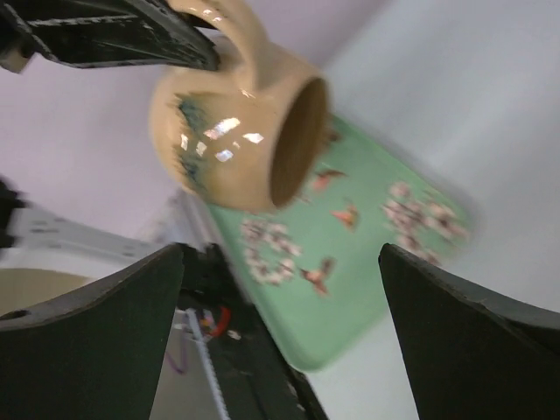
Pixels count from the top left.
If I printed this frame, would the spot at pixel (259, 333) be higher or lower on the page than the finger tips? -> Lower
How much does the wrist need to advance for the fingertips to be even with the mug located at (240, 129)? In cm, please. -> 5.1 cm
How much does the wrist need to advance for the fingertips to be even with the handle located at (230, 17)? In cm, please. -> 6.6 cm
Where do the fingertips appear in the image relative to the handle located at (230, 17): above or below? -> Below
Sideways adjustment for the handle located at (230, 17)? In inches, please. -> 0.8 in left
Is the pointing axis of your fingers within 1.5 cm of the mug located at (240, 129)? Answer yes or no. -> No
